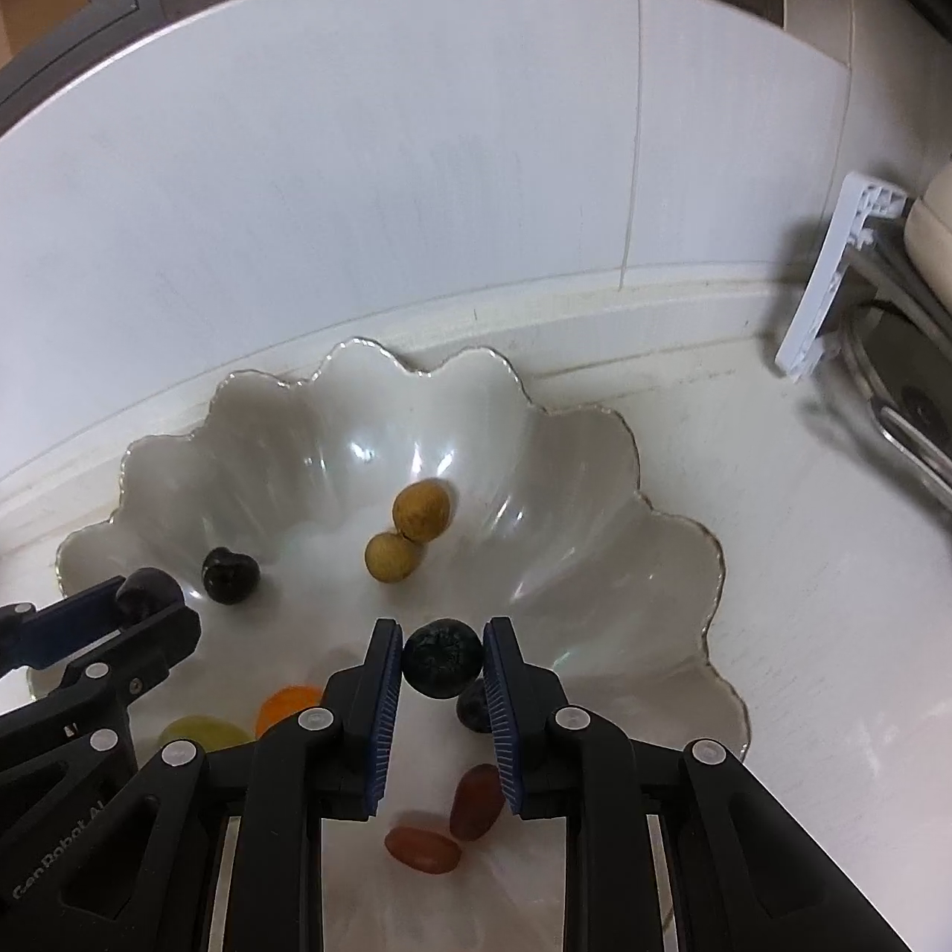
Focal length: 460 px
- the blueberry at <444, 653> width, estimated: 2.2cm
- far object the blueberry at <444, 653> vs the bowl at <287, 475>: the bowl
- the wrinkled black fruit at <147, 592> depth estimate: 13.2cm
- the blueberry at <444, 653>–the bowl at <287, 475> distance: 14.2cm
